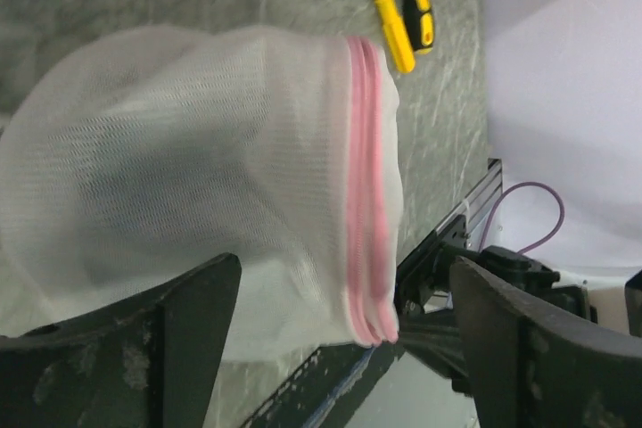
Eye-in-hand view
What's the remaining forward stroke to the bag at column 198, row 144 (cm)?
Answer: Approximately 2 centimeters
Should the TCP slide left or right to align with the bag?
Answer: Left
